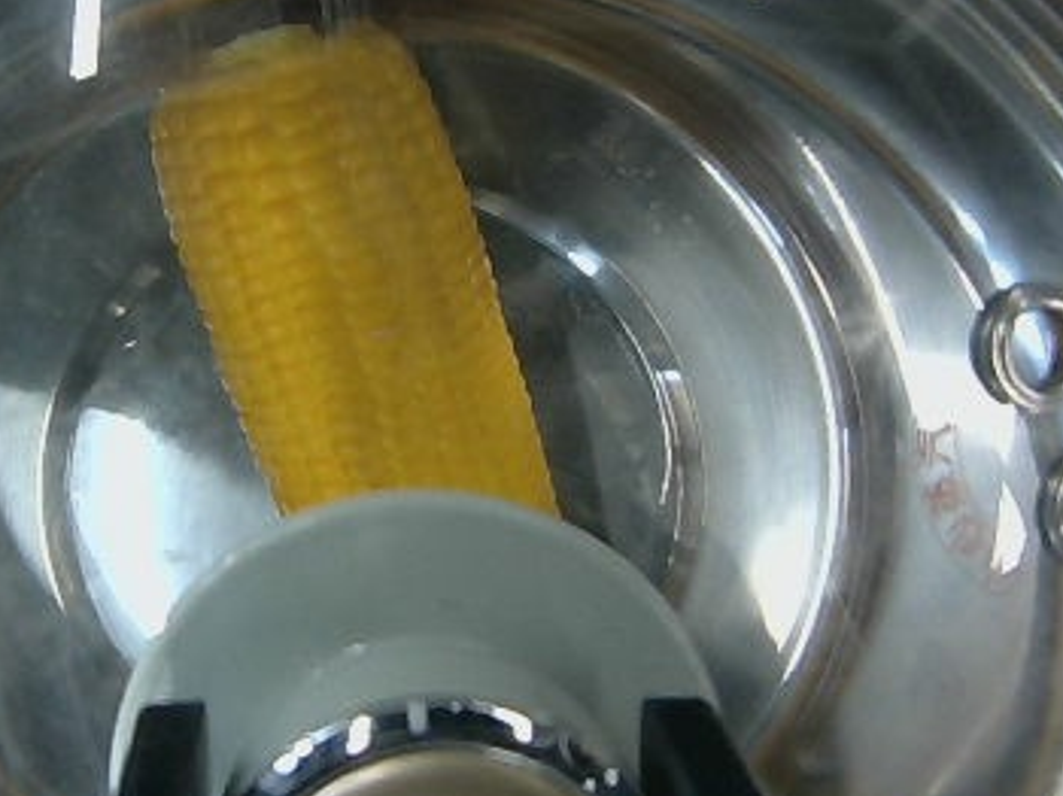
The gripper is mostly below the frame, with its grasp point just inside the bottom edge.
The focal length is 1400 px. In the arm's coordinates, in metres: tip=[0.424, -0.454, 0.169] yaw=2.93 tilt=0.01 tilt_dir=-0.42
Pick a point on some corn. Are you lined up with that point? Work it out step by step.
Corn: at (341, 287)
Spot straight below the gripper: (423, 776)
Gap right in the image ≈ -0.008 m
Gap up in the image ≈ 0.047 m
Image right, in the arm's axes = (cos(yaw), sin(yaw)) = (cos(2.93), sin(2.93)) = (-0.978, 0.210)
Image up, in the arm's axes = (-sin(yaw), cos(yaw)) = (-0.210, -0.978)
Move = gap right × image right + gap up × image up = -0.008 × (-0.978, 0.210) + 0.047 × (-0.210, -0.978) = (-0.002, -0.048) m
New position = tip + move = (0.424, -0.454) + (-0.002, -0.048) = (0.422, -0.502) m
Distance to move = √((-0.002)² + (-0.048)²) = 0.048 m
Lined up (within 0.02 m)? 0.048 ≥ 0.02, so no
